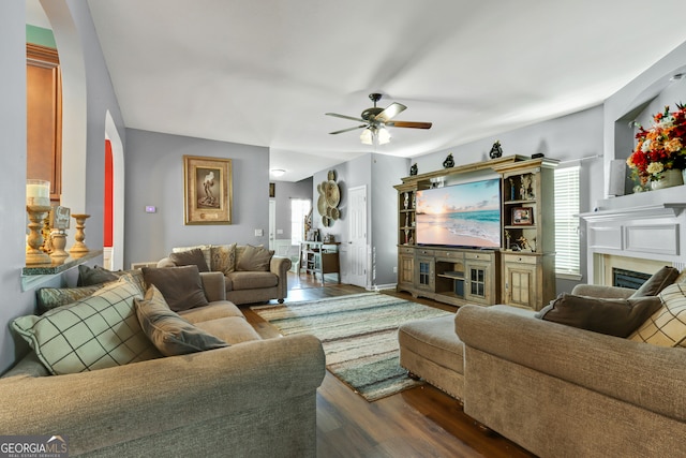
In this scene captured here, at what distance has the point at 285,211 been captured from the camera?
364 inches

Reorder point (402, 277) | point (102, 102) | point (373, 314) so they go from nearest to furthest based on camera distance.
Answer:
point (102, 102), point (373, 314), point (402, 277)

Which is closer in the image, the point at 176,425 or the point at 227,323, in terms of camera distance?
the point at 176,425

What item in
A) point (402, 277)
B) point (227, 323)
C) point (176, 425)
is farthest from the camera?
point (402, 277)

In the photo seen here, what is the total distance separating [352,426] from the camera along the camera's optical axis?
1.79 meters

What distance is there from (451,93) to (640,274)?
2.45 m

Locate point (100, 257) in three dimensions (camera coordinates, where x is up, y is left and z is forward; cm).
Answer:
(-25, 211, 278)

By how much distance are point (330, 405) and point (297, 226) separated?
24.8 feet

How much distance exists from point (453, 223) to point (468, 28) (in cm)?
305

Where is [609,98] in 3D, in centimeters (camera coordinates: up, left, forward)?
(141, -286, 343)

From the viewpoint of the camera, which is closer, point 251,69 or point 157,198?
point 251,69

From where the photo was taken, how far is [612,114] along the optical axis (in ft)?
11.0

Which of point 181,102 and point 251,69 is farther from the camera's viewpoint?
point 181,102

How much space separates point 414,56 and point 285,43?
3.46 feet

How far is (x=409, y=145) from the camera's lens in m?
5.45

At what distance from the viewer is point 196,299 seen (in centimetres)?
279

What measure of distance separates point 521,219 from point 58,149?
4.76 meters

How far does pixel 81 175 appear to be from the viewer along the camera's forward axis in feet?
6.94

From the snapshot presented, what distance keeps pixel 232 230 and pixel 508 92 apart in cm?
440

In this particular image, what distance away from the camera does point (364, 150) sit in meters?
5.90

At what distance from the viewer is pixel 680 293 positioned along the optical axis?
4.31 feet

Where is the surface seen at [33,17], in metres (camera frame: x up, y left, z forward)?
(1.56, 2.28, 2.35)

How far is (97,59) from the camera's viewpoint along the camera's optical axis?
2.46 meters
